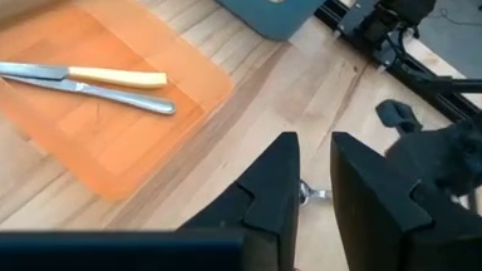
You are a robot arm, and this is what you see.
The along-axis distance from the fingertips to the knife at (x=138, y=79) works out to 36 centimeters.
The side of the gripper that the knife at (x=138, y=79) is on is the left.
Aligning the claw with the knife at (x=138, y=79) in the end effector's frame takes 18 centimeters to the left and 11 centimeters down.
